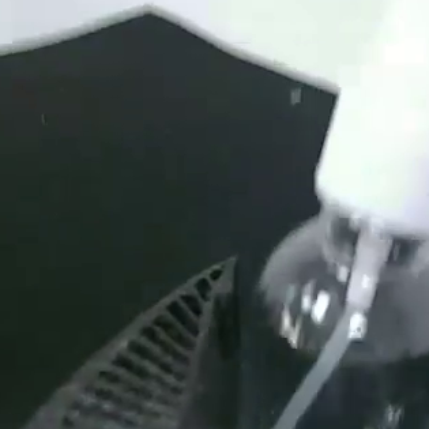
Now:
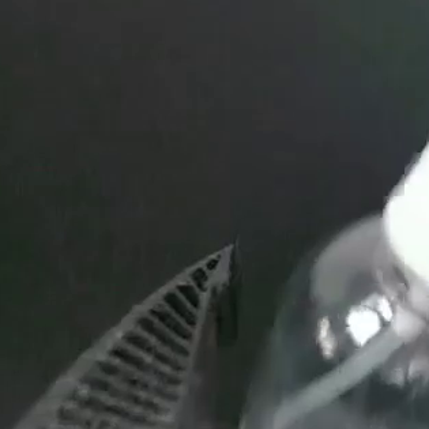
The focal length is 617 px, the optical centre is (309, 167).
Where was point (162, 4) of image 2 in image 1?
[171, 157]
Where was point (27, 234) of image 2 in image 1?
[50, 357]
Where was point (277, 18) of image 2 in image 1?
[274, 159]
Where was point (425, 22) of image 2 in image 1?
hidden
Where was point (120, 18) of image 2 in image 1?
[134, 171]
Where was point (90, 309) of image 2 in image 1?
hidden
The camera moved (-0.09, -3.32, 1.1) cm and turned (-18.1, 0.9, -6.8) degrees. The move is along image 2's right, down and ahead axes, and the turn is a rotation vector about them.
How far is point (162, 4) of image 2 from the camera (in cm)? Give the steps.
Same point in image 1: (171, 157)
Lens distortion: small
Corrected for the turn = (171, 157) rotated by (18.1, -0.9, 6.8) degrees = (166, -64)
Shift in y = -64 - 4 = -68 px
Pixels from centre = -64 - 167 = -231 px
Depth = (focal length · move down - pixels from centre · move ahead) / shift = (617 · (-3.32) - (-231) · 1.1) / (-68) = (-2048.44 - (-254.1)) / (-68) = -1794.34 / (-68) = 26.4 cm
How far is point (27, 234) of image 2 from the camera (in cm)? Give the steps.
Same point in image 1: (50, 357)
Lens distortion: small
Corrected for the turn = (50, 357) rotated by (18.1, -0.9, 6.8) degrees = (40, 126)
Shift in y = 126 - 234 = -108 px
Pixels from centre = 126 - 167 = -41 px
Depth = (focal length · move down - pixels from centre · move ahead) / shift = (617 · (-3.32) - (-41) · 1.1) / (-108) = (-2048.44 - (-45.1)) / (-108) = -2003.34 / (-108) = 18.5 cm
